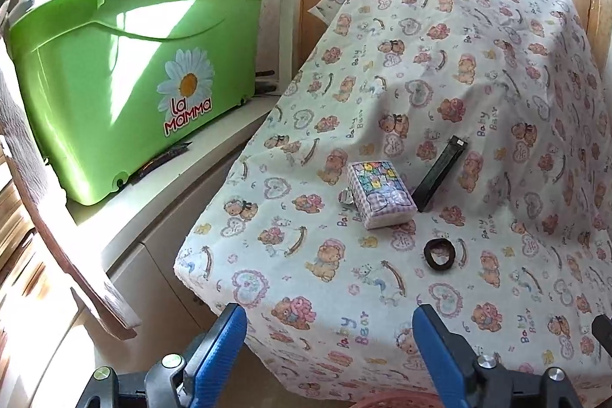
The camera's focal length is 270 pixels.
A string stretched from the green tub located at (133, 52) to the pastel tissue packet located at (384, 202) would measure 324 millimetres.
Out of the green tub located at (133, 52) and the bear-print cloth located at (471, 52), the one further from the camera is the bear-print cloth.
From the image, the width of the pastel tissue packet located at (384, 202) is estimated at 57 millimetres.
